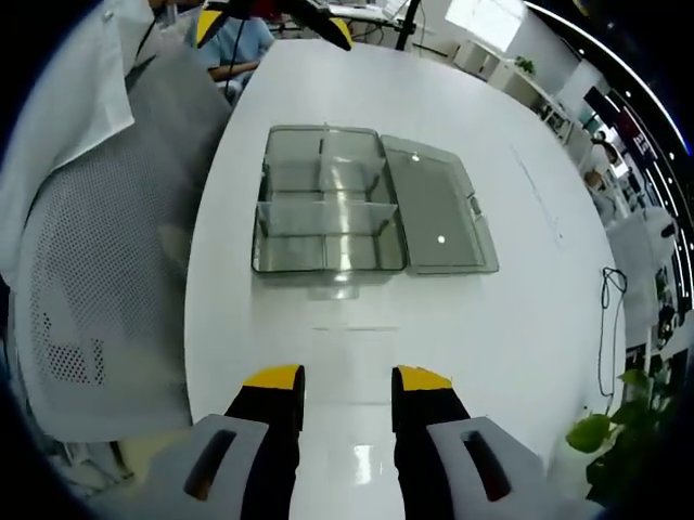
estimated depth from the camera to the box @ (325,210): 17.9cm
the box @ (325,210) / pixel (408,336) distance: 13.2cm
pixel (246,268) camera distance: 19.3cm
